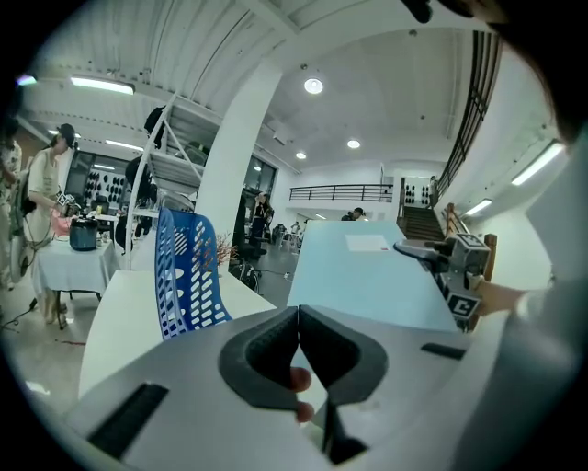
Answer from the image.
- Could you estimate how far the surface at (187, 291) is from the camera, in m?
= 0.268
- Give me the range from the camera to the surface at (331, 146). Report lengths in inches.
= 227.8
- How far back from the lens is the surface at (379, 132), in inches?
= 168.9
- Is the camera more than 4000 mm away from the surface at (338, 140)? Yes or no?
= Yes
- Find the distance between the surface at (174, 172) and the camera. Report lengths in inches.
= 40.3
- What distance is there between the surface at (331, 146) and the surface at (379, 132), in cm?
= 227.3
